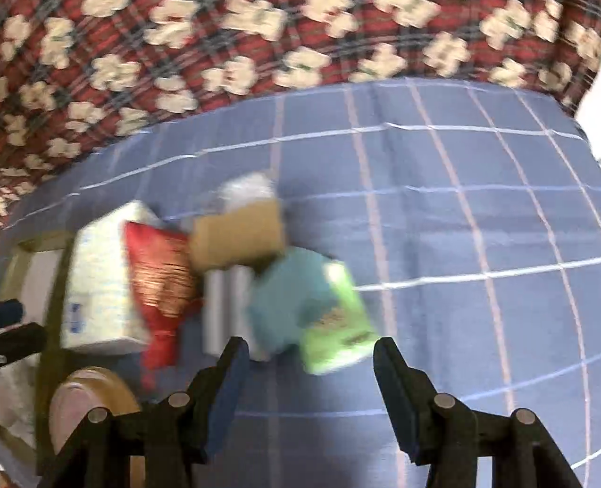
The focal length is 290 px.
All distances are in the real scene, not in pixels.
Query: distance from point (496, 386) to point (479, 414)? Roughly is fine.
Result: Approximately 14 cm.
Query: Point (461, 403) — depth? Roughly is fine.
Result: Point (461, 403) sits about 7 cm away.
Query: the depth at point (87, 298)? Roughly is fine.
Result: I'd estimate 20 cm.
Query: which is nearer, point (496, 386) or point (479, 414)
Result: Closer: point (479, 414)
Query: Can you tell how far point (360, 439) is from the camera? Roughly is fine.
Result: Point (360, 439) sits about 16 cm away.
Query: Tell me how far into the scene point (323, 246) sits, measured from the camera. Roughly is fine.
Result: The camera is 24 cm from point (323, 246).
Query: How far away from the viewer does point (383, 331) sit? Roughly is fine.
Result: The camera is 20 cm from point (383, 331).
Query: How far apart, point to point, are point (360, 439) and point (383, 331)? Roughly is fine.
Result: Roughly 8 cm.
